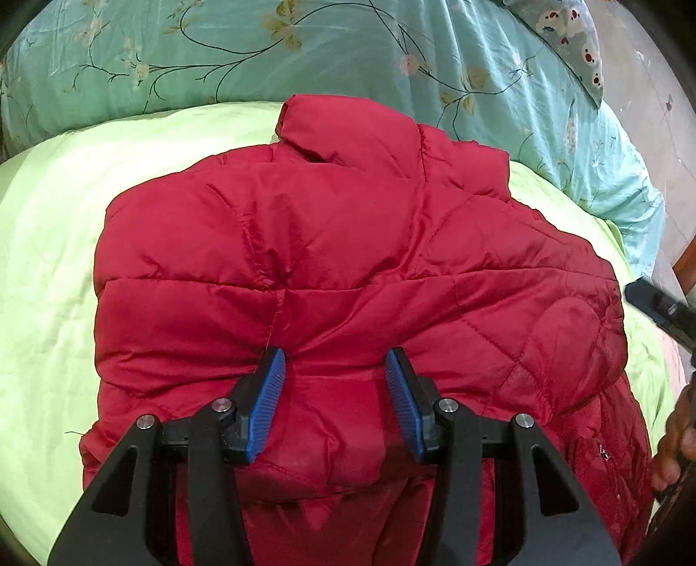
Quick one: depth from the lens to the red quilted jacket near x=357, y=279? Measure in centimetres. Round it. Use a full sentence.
Along the camera's viewing axis, the red quilted jacket near x=357, y=279 is 12 centimetres out.

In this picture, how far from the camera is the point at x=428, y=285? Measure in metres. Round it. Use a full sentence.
Relative to the camera, the point at x=428, y=285 sits at a depth of 0.12 metres.

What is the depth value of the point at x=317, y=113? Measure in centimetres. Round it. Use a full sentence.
The camera is separated from the point at x=317, y=113 by 19 centimetres.

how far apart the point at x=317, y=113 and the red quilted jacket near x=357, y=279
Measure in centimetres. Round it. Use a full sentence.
The actual distance between the point at x=317, y=113 and the red quilted jacket near x=357, y=279 is close to 16 centimetres.

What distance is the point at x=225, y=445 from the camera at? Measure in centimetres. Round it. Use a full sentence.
Along the camera's viewing axis, the point at x=225, y=445 is 6 centimetres out.

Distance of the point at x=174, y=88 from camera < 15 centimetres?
no

